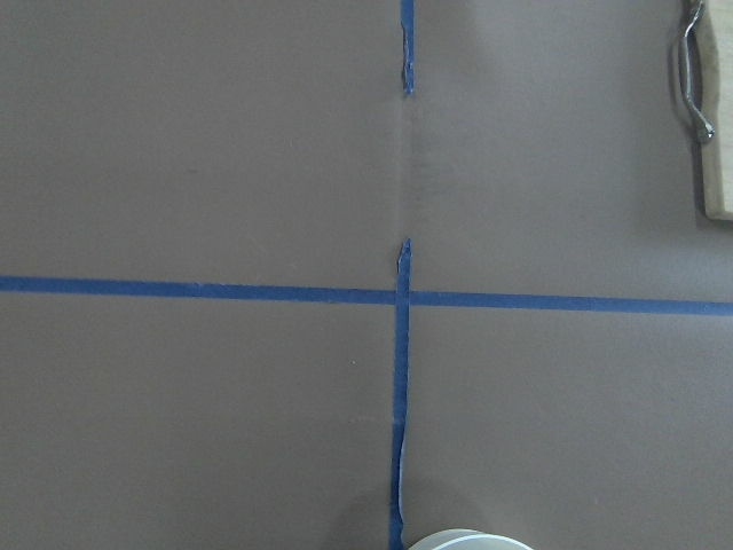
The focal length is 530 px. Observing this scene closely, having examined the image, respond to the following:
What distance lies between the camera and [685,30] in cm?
42.8

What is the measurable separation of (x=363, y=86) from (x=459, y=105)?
0.238 feet

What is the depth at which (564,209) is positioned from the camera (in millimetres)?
397

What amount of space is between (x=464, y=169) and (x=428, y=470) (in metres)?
0.213

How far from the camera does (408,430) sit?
35.9 centimetres

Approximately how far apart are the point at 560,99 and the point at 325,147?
0.186 meters

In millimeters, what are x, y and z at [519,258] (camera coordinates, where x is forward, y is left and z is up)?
(387, -110, 14)

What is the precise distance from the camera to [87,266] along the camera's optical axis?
33.7cm

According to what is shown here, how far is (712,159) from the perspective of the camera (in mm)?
408

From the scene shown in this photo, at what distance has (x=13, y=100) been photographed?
1.120ft

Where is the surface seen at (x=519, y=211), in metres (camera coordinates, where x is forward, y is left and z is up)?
(0.391, -0.112, 0.049)

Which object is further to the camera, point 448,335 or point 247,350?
point 448,335

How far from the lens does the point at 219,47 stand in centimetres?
36.8

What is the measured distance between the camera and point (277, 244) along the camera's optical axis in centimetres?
35.9

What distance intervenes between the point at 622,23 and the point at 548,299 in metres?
0.235

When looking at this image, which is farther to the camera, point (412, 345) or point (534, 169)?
point (534, 169)

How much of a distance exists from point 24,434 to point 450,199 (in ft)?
1.027

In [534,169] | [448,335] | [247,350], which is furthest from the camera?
[534,169]

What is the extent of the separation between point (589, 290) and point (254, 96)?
0.277 meters

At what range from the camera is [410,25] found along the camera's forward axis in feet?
1.293

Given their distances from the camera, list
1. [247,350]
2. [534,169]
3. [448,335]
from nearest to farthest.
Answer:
[247,350]
[448,335]
[534,169]

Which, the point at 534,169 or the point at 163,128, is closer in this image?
the point at 163,128

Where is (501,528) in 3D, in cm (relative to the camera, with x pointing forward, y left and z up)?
(36.2, -9.1, -17.0)
